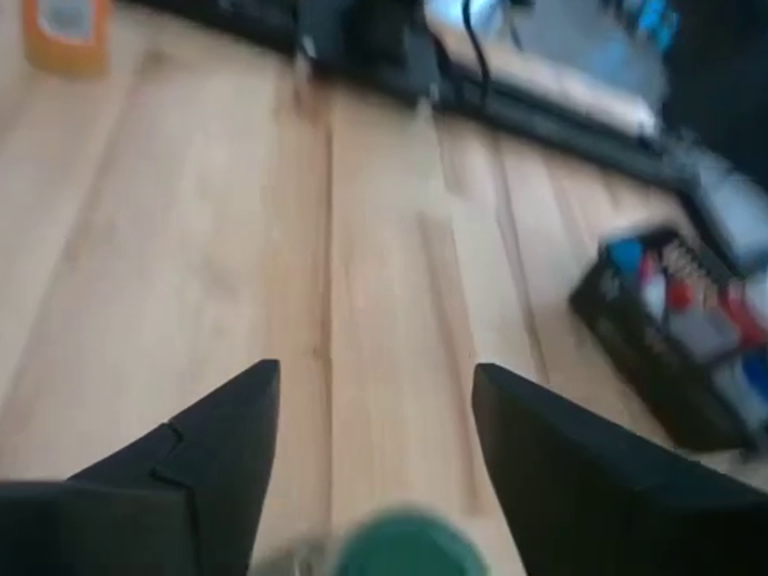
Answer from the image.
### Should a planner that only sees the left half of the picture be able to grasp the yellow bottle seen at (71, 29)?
yes

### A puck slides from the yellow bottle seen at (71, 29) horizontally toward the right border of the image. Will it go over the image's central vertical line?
yes

